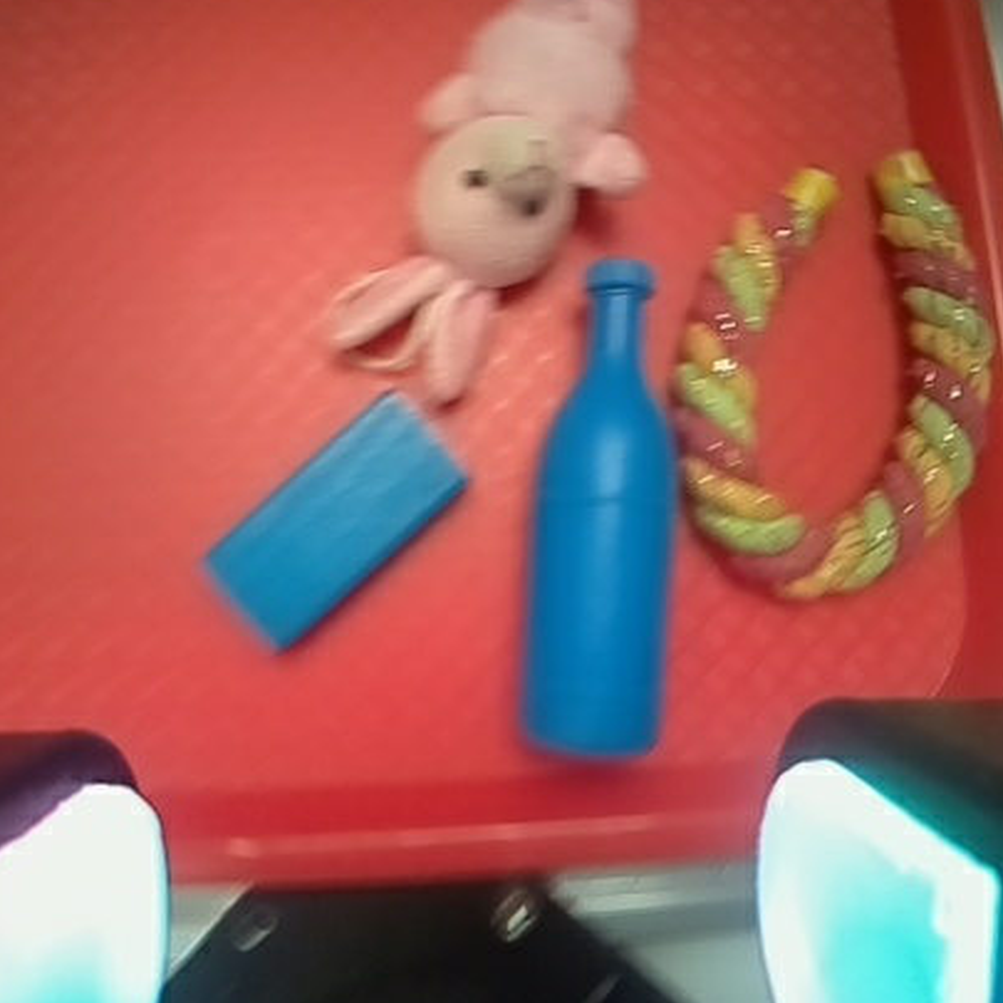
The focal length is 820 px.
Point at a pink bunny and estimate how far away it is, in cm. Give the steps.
Pixel: (526, 120)
Endpoints: (421, 115), (572, 214)
Span in the image = √((572 − 421)² + (214 − 115)²) = 181 px
Actual span ≈ 4.6 cm
Distance from the camera = focal length × actual span / span in the image = 820 × 4.6 / 181 = 20.8 cm
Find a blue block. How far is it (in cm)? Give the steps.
Pixel: (382, 479)
Endpoints: (237, 609), (431, 436)
Span in the image = √((431 − 237)² + (609 − 436)²) = 260 px
Actual span ≈ 6.1 cm
Distance from the camera = focal length × actual span / span in the image = 820 × 6.1 / 260 = 19.2 cm
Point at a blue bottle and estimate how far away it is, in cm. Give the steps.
Pixel: (607, 466)
Endpoints: (588, 757), (622, 260)
Span in the image = √((622 − 588)² + (757 − 260)²) = 498 px
Actual span ≈ 11.3 cm
Distance from the camera = focal length × actual span / span in the image = 820 × 11.3 / 498 = 18.6 cm
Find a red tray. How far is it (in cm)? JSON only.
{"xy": [40, 157], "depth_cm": 21.5}
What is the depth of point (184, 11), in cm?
21.9
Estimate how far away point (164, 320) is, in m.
0.211
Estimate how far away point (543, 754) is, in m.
0.201
